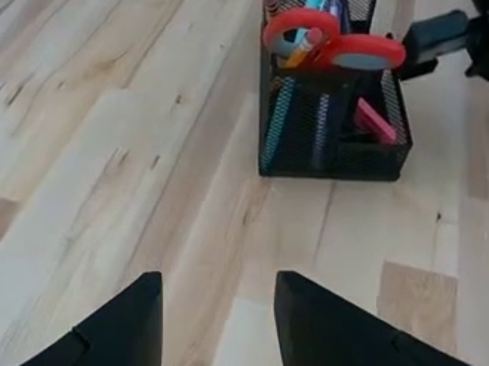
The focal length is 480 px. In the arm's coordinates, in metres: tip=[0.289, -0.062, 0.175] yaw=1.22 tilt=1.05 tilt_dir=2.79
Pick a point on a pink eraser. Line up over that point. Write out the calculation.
Pink eraser: at (375, 122)
Going straight down, the gripper lands: below the image
Offset right in the image ≈ 0.134 m
Offset up in the image ≈ 0.222 m
Image right, in the arm's axes = (cos(yaw), sin(yaw)) = (cos(1.22), sin(1.22)) = (0.344, 0.939)
Image up, in the arm's axes = (-sin(yaw), cos(yaw)) = (-0.939, 0.344)
Move = offset right × image right + offset up × image up = 0.134 × (0.344, 0.939) + 0.222 × (-0.939, 0.344) = (-0.162, 0.202) m
Goal = tip + move = (0.289, -0.062) + (-0.162, 0.202) = (0.127, 0.140) m
Length of the move = √((-0.162)² + 0.202²) = 0.259 m
Already lined up (within 0.02 m)? 0.259 ≥ 0.02, so no
